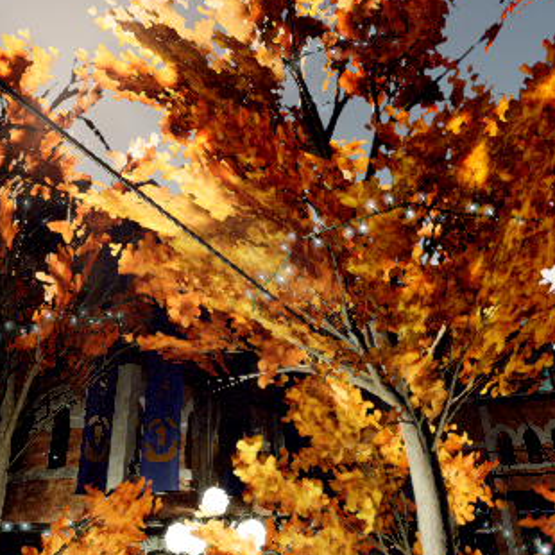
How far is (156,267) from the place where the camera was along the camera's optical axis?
19.8ft

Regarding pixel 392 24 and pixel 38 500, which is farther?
pixel 38 500

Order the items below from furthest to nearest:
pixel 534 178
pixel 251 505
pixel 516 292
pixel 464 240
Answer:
pixel 251 505, pixel 464 240, pixel 516 292, pixel 534 178

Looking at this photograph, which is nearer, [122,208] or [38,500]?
[122,208]

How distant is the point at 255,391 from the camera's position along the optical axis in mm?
16666

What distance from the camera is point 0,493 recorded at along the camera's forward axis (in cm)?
789

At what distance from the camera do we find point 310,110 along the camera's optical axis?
5890 millimetres

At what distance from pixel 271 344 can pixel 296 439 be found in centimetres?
1137

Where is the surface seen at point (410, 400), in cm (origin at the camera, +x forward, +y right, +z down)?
(485, 107, 94)

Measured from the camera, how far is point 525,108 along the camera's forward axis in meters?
4.69

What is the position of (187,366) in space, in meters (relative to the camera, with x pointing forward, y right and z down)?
(12.90, -1.96, 1.81)

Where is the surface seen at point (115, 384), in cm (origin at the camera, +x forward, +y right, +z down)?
(1080, -292, 182)

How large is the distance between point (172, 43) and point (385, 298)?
9.99 ft

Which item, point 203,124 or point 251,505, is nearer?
point 203,124

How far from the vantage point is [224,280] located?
5431 mm

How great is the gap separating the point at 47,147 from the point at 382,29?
6003 mm

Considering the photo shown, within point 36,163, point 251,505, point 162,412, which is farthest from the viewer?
point 251,505

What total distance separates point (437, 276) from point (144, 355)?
8108mm

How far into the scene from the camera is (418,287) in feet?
14.2

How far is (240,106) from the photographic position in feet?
17.4

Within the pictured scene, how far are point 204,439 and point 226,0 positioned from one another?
10.3m

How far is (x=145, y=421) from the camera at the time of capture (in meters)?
10.8

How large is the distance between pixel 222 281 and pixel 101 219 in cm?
448
